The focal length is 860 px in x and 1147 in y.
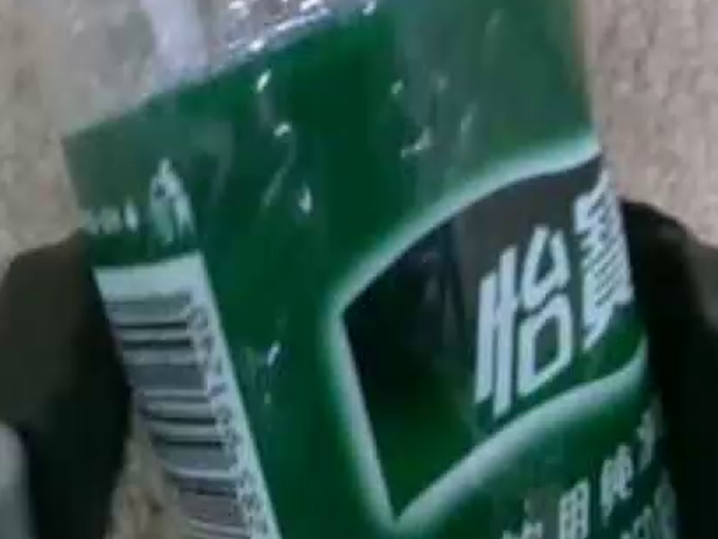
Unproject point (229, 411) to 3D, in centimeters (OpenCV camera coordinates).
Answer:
(-1.3, 1.1, 8.8)

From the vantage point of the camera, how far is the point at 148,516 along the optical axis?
143mm

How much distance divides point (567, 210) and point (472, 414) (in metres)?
0.02

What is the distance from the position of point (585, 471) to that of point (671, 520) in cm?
1.9

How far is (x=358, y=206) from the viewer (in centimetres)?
8.2

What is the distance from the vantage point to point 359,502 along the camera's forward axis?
8.6 cm

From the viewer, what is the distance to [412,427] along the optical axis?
86 millimetres

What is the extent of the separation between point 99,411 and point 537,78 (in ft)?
0.19

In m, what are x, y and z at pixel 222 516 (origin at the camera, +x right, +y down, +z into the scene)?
(-0.015, 0.020, 0.092)

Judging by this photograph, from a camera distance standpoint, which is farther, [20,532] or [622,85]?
[622,85]

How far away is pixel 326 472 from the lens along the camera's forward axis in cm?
8.6

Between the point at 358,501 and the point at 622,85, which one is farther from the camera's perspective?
the point at 622,85

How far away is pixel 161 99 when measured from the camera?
0.277ft

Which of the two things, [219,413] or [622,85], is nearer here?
[219,413]

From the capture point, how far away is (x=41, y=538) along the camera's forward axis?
0.284ft

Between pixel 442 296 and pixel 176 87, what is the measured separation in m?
0.03

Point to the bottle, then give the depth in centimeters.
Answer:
(363, 317), 8.4 centimeters

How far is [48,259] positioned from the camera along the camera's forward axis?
107 millimetres
